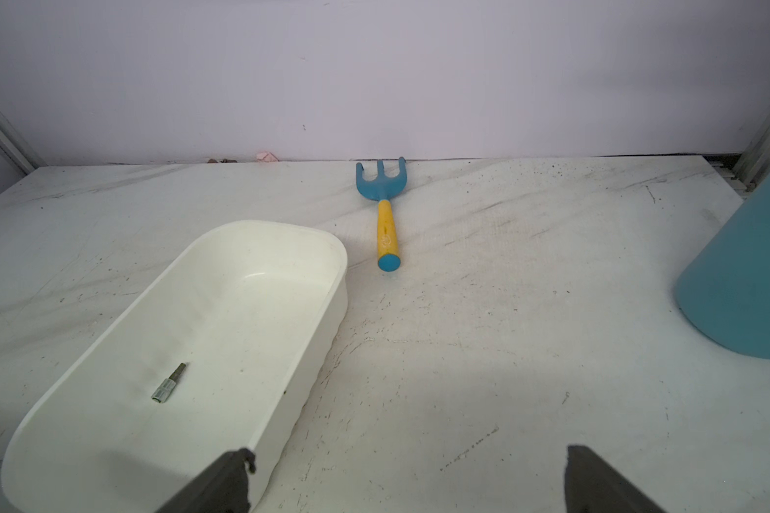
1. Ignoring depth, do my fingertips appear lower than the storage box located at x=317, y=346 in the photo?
yes
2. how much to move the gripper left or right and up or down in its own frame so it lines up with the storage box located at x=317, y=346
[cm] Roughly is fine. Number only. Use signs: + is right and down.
(-7, 7)
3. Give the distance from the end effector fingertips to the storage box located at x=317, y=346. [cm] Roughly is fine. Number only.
18
